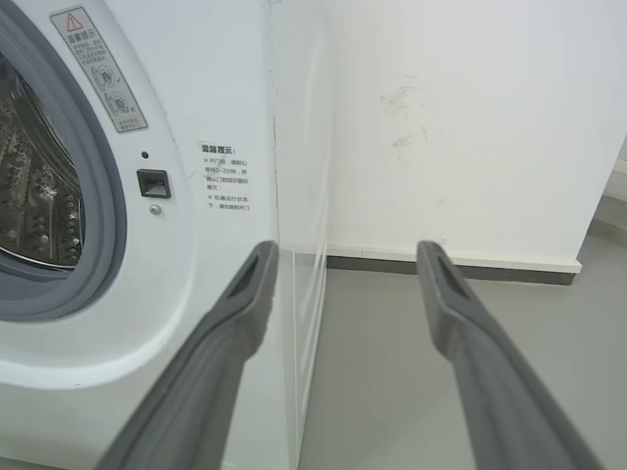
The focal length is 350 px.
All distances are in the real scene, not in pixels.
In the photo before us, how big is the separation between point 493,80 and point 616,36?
0.837ft

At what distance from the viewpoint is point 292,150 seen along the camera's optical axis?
11.75 inches

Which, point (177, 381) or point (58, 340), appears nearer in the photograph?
point (177, 381)

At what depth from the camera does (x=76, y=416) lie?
17.26 inches

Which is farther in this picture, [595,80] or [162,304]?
[595,80]

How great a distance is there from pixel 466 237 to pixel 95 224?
842 millimetres

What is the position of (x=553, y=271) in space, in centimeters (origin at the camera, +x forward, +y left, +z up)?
(90.1, -65.2, -9.9)

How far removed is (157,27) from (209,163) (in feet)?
0.279

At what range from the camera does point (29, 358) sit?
0.424 m

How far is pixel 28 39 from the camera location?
245 mm

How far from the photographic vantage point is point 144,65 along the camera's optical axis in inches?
8.78

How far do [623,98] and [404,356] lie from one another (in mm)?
743

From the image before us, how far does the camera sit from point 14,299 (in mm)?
386

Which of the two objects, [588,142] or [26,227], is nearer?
[26,227]

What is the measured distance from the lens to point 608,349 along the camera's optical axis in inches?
28.42

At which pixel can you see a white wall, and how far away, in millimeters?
(459, 122), 782 millimeters

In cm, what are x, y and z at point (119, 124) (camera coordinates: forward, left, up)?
(26.6, 14.1, 8.1)

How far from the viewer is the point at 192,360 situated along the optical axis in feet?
0.241
